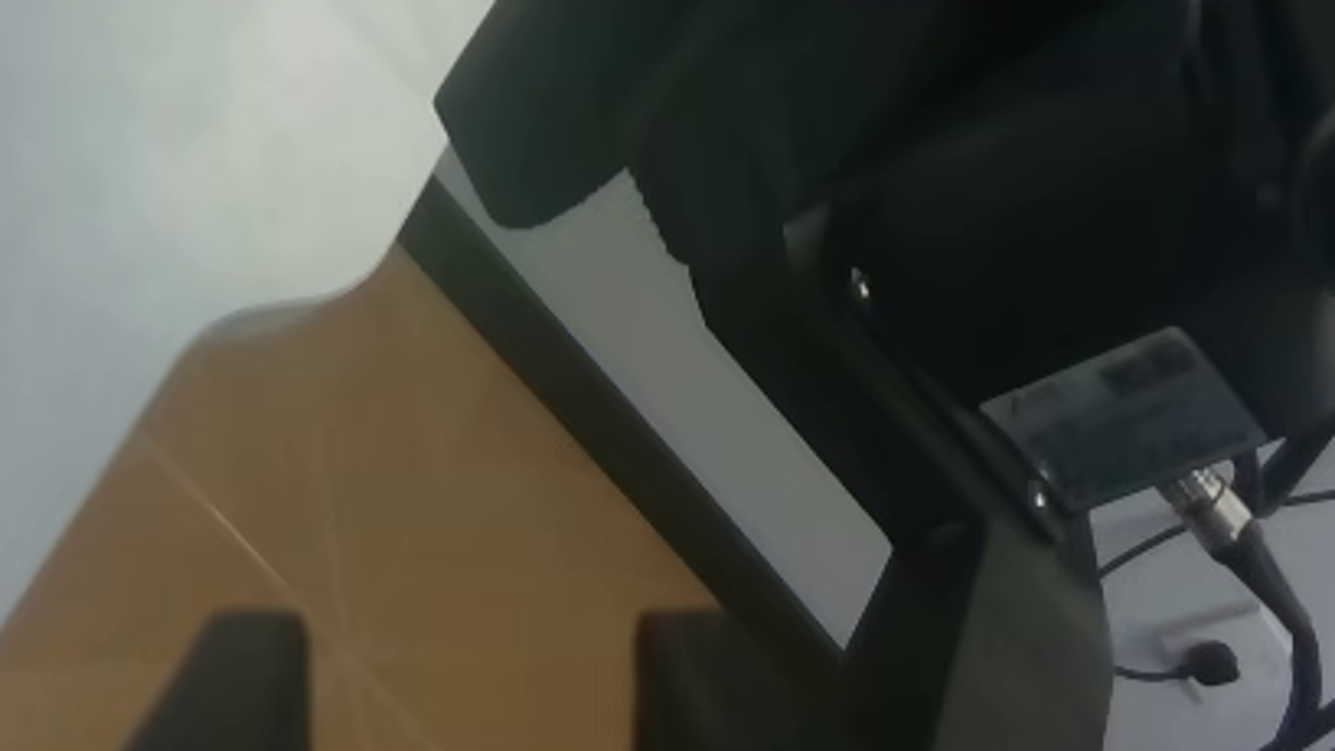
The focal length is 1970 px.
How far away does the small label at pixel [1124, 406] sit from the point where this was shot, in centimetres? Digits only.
44.3
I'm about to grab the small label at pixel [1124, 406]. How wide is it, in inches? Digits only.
1.9
